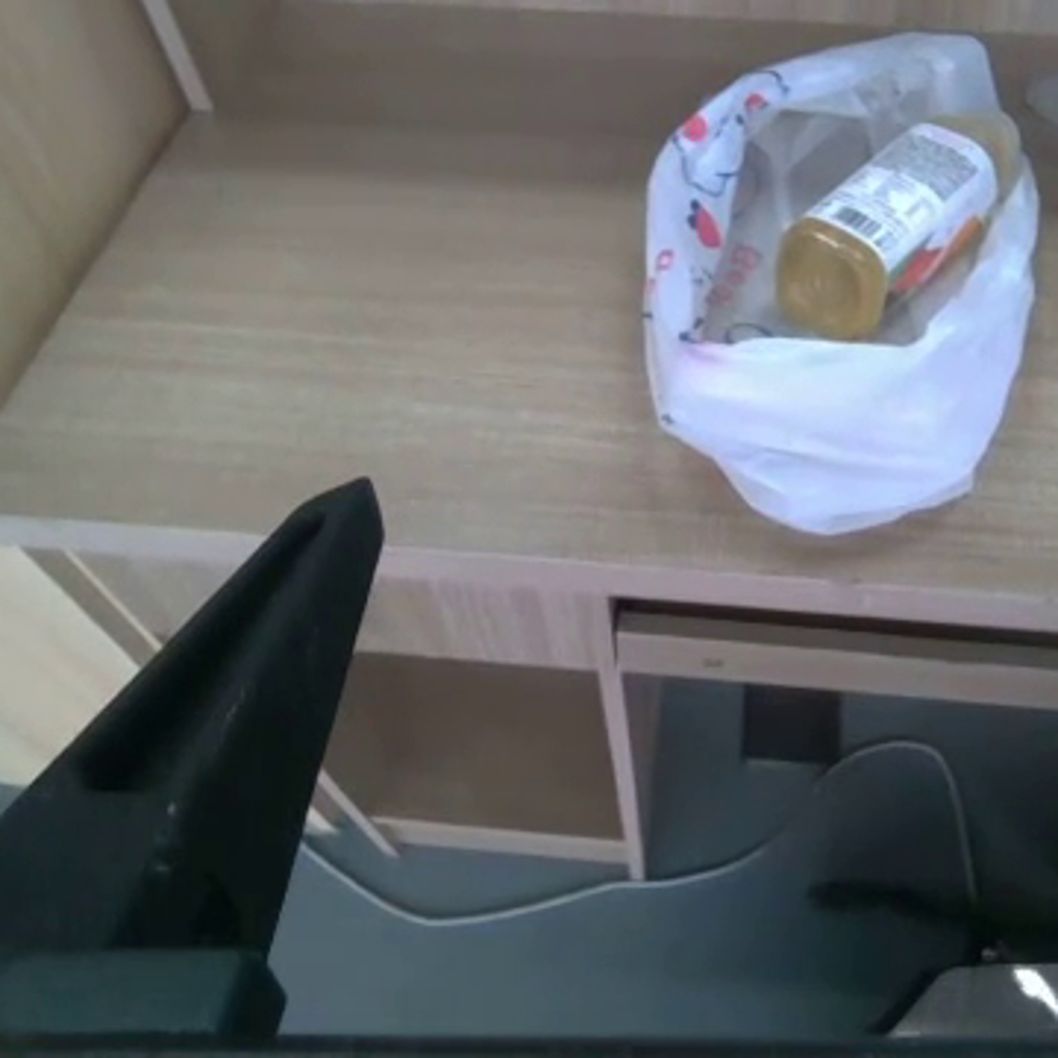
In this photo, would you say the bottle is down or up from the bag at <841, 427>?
up

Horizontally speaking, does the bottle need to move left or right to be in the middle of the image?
left

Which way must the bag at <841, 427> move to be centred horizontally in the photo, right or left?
left

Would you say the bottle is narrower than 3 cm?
nope

